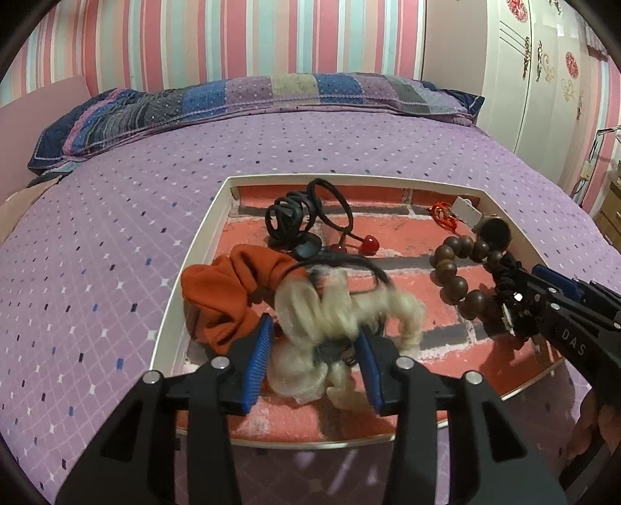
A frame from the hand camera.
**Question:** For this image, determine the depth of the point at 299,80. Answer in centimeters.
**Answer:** 69.5 cm.

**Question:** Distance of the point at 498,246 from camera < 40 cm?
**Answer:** Yes.

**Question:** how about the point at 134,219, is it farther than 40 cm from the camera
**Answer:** No.

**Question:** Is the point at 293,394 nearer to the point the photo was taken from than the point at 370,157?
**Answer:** Yes.

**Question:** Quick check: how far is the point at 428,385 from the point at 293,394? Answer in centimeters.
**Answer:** 7.0 cm.

